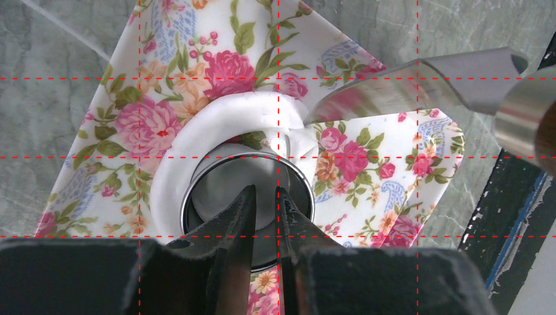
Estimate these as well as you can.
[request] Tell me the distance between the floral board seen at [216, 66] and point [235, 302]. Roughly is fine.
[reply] ~11 cm
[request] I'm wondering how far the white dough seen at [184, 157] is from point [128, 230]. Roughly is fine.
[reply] ~5 cm
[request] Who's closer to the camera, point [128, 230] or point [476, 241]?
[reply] point [128, 230]
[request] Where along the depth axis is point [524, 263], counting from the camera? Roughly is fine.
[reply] ~29 cm
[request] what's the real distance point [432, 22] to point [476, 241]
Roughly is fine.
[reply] ~20 cm
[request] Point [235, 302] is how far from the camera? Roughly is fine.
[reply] ~8 cm
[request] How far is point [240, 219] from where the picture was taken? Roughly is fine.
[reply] ~10 cm
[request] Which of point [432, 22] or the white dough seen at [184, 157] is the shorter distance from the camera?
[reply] the white dough seen at [184, 157]
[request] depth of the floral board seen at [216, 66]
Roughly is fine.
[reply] ~14 cm
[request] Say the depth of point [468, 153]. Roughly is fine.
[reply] ~22 cm
